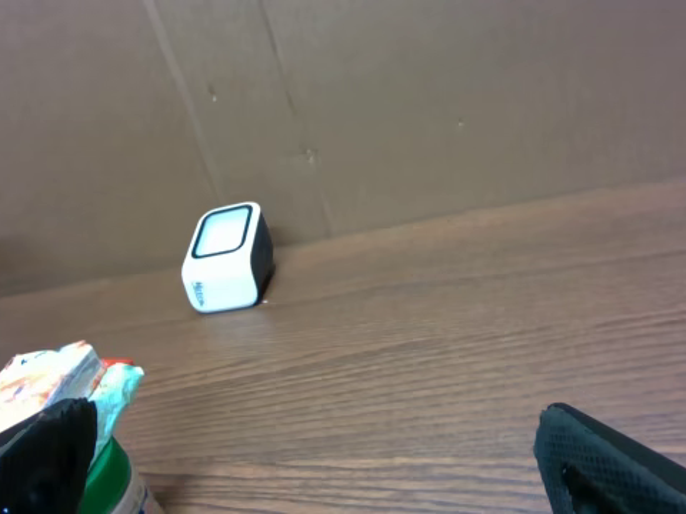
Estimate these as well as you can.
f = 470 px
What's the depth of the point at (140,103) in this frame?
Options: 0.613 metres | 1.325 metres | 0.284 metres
0.613 metres
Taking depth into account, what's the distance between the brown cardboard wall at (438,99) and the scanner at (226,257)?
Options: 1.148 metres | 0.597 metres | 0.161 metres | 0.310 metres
0.310 metres
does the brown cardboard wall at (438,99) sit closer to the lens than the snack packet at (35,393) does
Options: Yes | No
No
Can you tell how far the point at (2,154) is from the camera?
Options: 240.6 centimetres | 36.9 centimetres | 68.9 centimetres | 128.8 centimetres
68.9 centimetres
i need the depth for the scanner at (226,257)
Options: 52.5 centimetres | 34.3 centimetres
52.5 centimetres
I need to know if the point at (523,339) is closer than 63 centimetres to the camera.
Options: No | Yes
Yes
